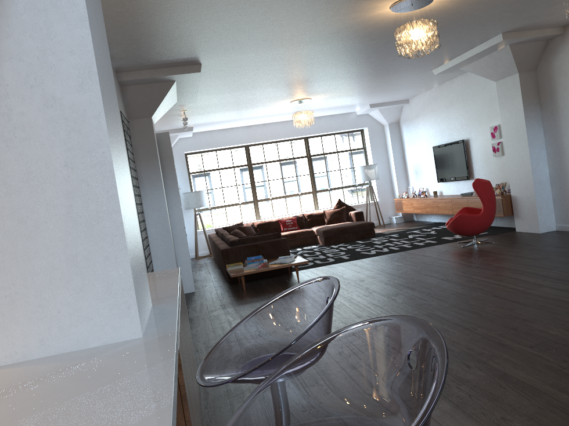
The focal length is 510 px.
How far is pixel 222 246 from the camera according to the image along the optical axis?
8259 mm

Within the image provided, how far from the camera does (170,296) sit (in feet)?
8.75

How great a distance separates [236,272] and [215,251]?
2.35m

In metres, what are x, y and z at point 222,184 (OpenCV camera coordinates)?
(-1.57, -0.71, 12.92)

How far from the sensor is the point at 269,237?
8182 millimetres

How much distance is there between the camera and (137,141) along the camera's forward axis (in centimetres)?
690

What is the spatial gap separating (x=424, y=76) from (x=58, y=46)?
868 centimetres

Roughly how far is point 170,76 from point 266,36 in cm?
144

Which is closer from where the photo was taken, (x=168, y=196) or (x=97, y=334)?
(x=97, y=334)

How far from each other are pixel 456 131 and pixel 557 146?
288 centimetres

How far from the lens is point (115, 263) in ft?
6.17

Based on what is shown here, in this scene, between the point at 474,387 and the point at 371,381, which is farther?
the point at 474,387

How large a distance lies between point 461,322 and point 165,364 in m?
3.30

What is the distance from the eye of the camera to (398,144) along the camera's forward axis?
13139mm

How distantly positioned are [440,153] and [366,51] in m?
4.89

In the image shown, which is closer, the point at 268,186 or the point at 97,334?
the point at 97,334

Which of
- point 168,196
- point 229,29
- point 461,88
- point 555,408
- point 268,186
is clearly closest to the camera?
point 555,408

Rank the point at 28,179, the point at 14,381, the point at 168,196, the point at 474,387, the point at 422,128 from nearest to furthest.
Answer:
1. the point at 14,381
2. the point at 28,179
3. the point at 474,387
4. the point at 168,196
5. the point at 422,128

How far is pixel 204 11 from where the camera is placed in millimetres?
4577

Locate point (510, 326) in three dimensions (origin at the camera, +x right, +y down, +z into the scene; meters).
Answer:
(1.74, 0.88, 3.96)

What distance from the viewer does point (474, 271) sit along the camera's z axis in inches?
240

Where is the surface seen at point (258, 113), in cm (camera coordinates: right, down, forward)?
(-57, -213, 1102)

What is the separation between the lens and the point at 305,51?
650cm
